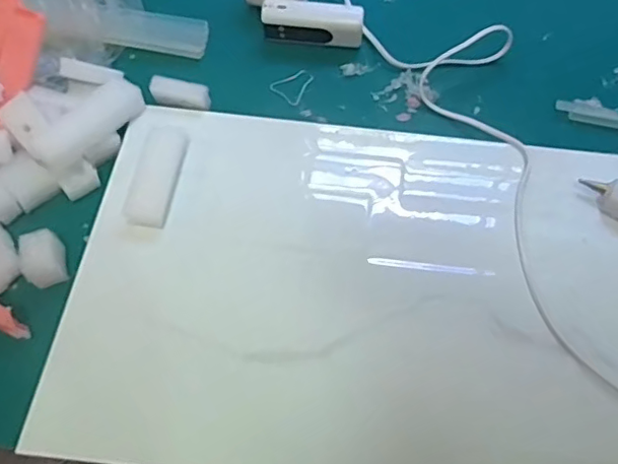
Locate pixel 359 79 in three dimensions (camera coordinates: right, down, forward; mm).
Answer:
(50, -147, 559)

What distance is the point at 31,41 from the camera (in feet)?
1.694

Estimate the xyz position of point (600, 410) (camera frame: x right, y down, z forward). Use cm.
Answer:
(21.0, 12.9, 40.7)

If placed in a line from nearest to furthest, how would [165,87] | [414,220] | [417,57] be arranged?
[414,220], [165,87], [417,57]

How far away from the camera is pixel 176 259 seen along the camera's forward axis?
46.4cm

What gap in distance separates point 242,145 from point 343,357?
20.0 centimetres

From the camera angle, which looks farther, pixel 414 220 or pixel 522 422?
pixel 414 220

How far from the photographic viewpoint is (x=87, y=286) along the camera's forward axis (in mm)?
460

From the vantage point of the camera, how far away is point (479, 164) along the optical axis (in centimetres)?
49.2

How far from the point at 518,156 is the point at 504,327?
158mm

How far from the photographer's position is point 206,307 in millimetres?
448

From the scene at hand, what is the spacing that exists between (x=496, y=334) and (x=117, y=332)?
0.284 m

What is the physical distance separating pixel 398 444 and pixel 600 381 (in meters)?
0.154

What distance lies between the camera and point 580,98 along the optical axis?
54.1 centimetres

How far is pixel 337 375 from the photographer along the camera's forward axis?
43.6 cm

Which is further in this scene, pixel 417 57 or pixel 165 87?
pixel 417 57

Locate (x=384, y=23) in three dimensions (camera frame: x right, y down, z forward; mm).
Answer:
(80, -220, 609)

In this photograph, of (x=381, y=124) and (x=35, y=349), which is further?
(x=381, y=124)

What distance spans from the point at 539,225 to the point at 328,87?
235 mm

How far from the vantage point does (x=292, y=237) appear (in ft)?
1.544

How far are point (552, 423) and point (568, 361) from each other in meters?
0.046

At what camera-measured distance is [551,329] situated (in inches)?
16.91

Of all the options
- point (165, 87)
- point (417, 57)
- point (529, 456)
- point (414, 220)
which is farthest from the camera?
point (417, 57)
